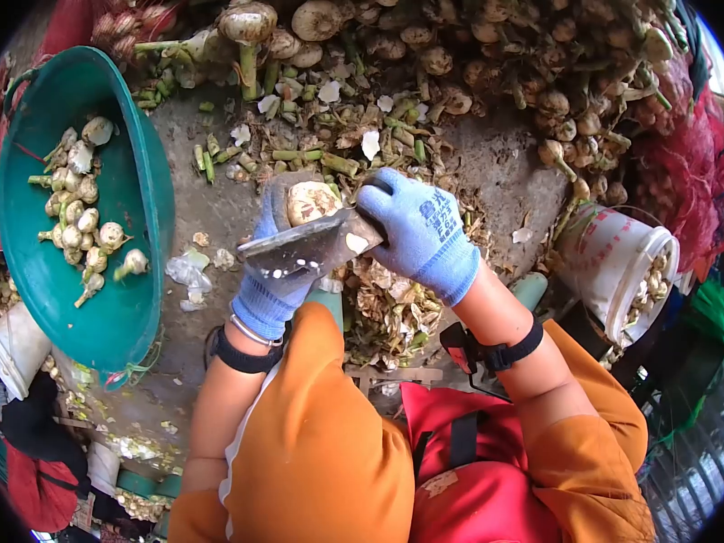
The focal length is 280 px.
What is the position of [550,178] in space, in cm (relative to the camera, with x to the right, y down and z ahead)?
(39.0, -19.3, 45.4)

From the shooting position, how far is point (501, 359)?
0.872 feet

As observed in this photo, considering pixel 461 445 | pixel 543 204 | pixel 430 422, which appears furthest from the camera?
pixel 543 204

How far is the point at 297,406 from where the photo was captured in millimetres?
188

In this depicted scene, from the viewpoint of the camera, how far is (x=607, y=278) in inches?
14.37

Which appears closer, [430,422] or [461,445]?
[461,445]

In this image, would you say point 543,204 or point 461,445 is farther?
point 543,204

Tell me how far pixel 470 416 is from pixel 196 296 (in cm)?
51.1

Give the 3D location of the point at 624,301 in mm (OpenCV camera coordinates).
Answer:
(449, 49, 311)

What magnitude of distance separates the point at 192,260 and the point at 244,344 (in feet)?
0.989

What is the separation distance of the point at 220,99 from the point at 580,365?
73.0 cm

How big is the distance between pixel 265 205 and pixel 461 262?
18.3 cm

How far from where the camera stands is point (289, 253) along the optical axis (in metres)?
0.186

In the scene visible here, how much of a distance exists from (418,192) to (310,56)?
254mm

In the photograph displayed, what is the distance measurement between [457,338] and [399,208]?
0.573 feet

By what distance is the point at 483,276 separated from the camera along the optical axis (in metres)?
0.260

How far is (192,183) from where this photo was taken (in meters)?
0.385

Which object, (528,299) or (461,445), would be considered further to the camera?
(528,299)

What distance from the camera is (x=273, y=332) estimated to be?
0.238m

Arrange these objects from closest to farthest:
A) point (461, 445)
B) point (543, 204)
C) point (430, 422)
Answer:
1. point (461, 445)
2. point (430, 422)
3. point (543, 204)

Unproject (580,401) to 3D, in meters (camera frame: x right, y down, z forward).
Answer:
(0.241, 0.143, 0.209)

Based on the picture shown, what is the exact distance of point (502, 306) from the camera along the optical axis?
25.4 centimetres

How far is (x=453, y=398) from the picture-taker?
1.218ft
